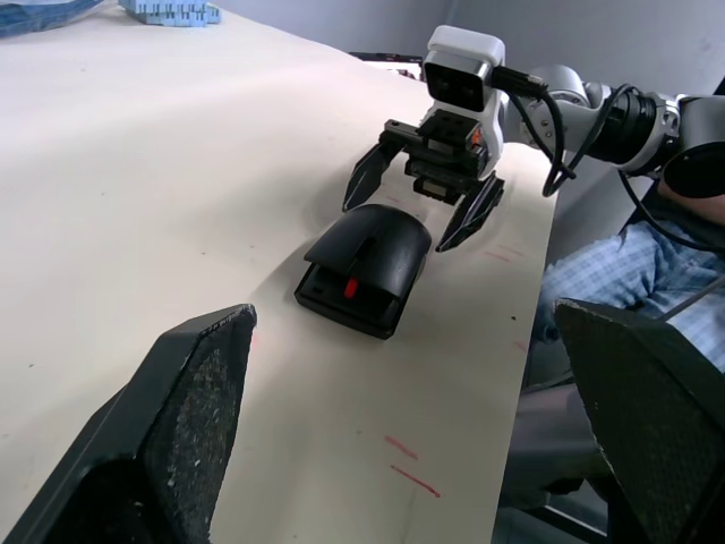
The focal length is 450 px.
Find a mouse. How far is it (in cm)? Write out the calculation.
Pixel: (368, 260)
Edges: (315, 242), (413, 285)
Size in pixels = √((413 - 315)² + (285 - 242)²) = 107 px
True size ≈ 5.9 cm
Distance = focal length · true size / size in pixels = 450 · 5.9 / 107 = 24.8 cm
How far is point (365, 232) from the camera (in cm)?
25.8
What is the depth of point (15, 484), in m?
0.14
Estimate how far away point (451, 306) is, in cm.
27.8
